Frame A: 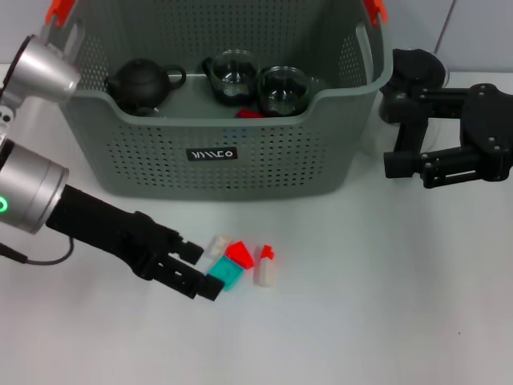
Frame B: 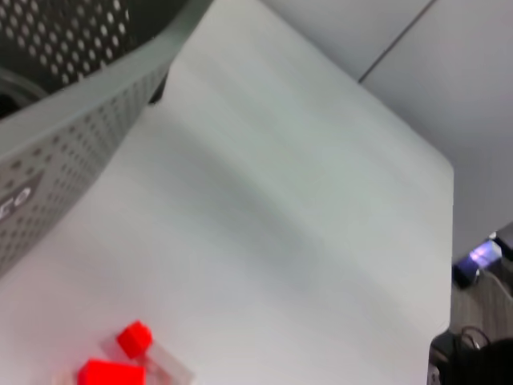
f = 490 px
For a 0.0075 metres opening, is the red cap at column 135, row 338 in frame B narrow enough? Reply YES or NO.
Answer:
NO
